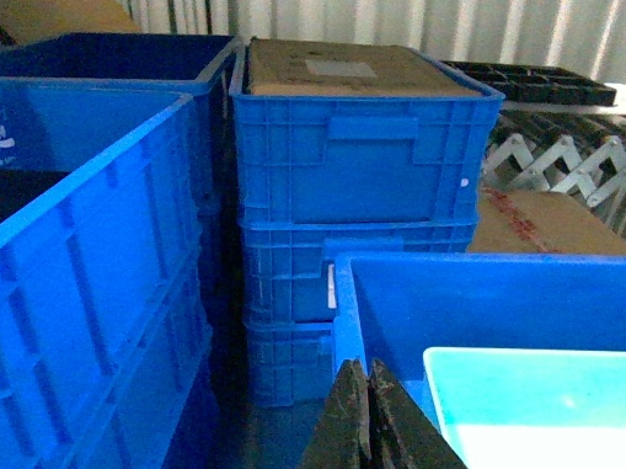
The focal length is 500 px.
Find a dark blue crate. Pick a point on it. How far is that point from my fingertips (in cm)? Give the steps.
Where the fingertips would meet: pixel (363, 383), depth ≈ 10.0 cm
Dark blue crate: pixel (321, 159), depth ≈ 58.6 cm
Forward = object depth - fingertip depth = 58.6 - 10.0 = 48.6 cm
Right of the fingertips ≈ -0.7 cm
Down from the fingertips ≈ -15.2 cm
Total distance = √(forward² + right² + down²) = √(48.6² + (-0.7)² + (-15.2)²) = 50.9 cm
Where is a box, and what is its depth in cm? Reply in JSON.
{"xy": [520, 220], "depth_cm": 96.3}
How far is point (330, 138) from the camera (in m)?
0.565
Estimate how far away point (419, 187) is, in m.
0.623
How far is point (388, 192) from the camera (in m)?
0.620
